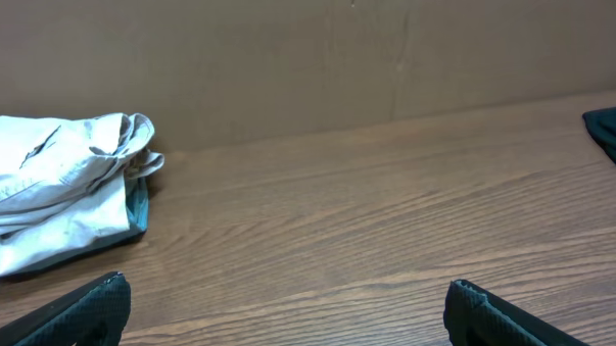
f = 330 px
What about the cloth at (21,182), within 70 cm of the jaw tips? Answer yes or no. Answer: Yes.
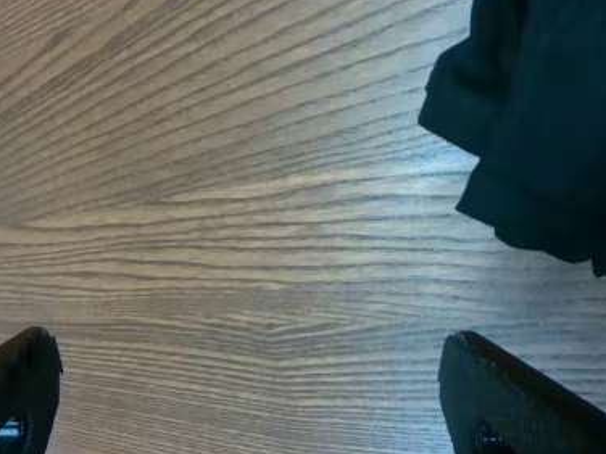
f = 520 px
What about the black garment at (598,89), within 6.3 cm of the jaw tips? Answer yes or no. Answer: No.
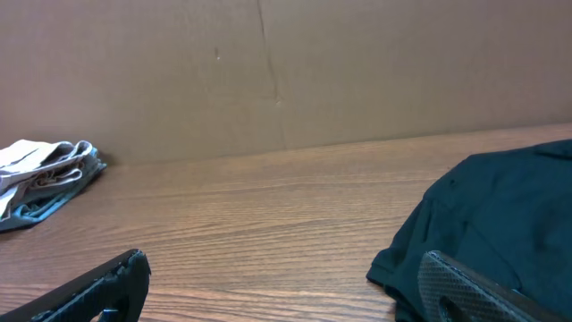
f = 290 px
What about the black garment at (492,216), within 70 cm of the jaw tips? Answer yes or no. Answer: Yes.
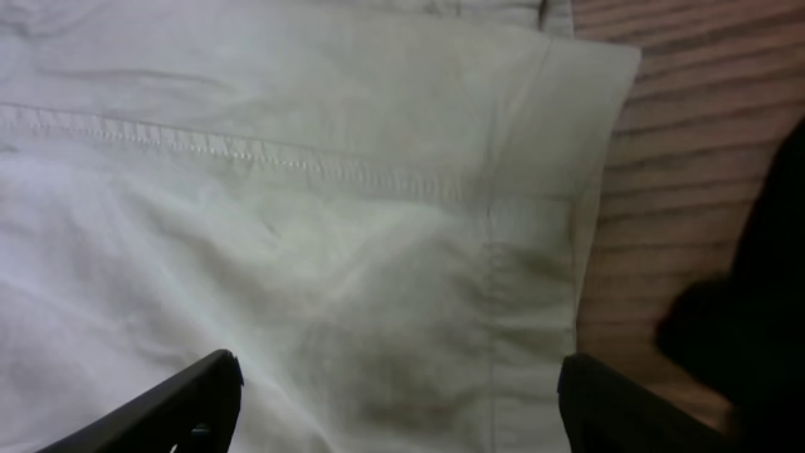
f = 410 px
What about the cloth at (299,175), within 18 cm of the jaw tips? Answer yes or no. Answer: Yes.
